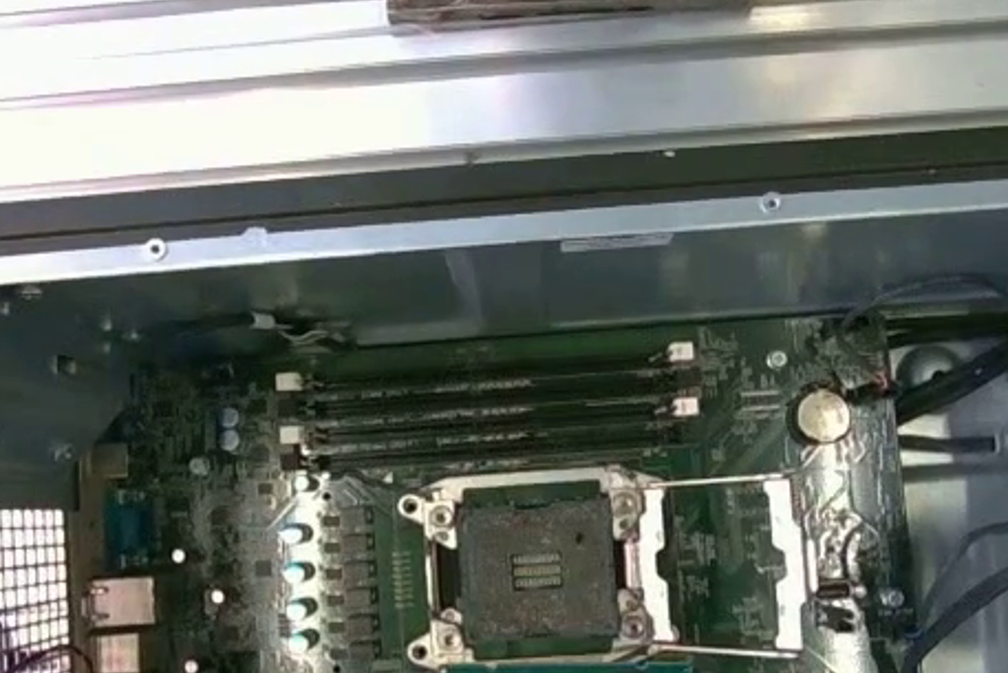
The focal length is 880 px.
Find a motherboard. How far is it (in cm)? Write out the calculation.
Pixel: (347, 524)
Opposite edges: (96, 602), (903, 582)
Apparent size = √((903 − 96)² + (602 − 582)²) = 807 px
Actual size ≈ 29.8 cm
Distance from the camera = focal length × actual size / apparent size = 880 × 29.8 / 807 = 32.5 cm
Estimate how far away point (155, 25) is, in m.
0.380
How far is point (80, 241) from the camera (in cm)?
19.7
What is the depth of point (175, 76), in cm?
37.8
